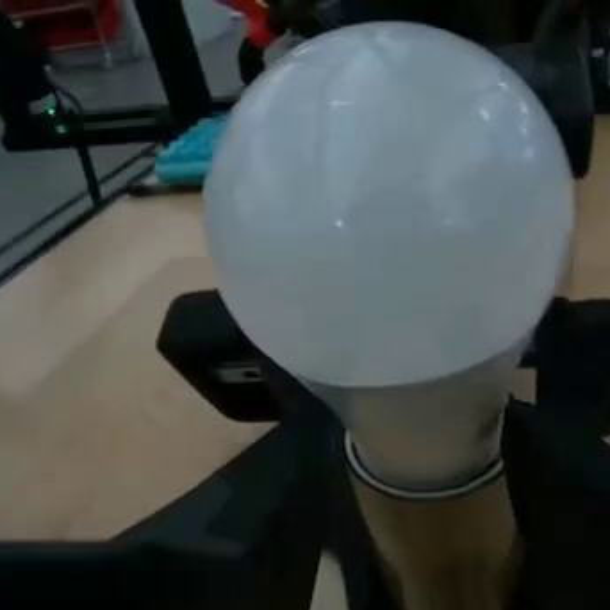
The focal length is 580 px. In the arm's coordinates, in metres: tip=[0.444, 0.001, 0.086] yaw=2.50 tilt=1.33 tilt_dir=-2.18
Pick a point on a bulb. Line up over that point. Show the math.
Bulb: at (387, 186)
Going straight down, the gripper lands at: (413, 423)
Gap right in the image ≈ 0.001 m
Gap up in the image ≈ -0.008 m (as if seen from straight overhead; perspective puts the point's pixel above the landing spot)
Image right, in the arm's axes = (cos(yaw), sin(yaw)) = (cos(2.50), sin(2.50)) = (-0.801, 0.598)
Image up, in the arm's axes = (-sin(yaw), cos(yaw)) = (-0.598, -0.801)
Move = gap right × image right + gap up × image up = 0.001 × (-0.801, 0.598) + (-0.008) × (-0.598, -0.801) = (0.004, 0.007) m
Goal = tip + move = (0.444, 0.001) + (0.004, 0.007) = (0.448, 0.008) m
Length of the move = √(0.004² + 0.007²) = 0.008 m
Lined up to begin with (within 0.02 m)? 0.008 < 0.02, so yes
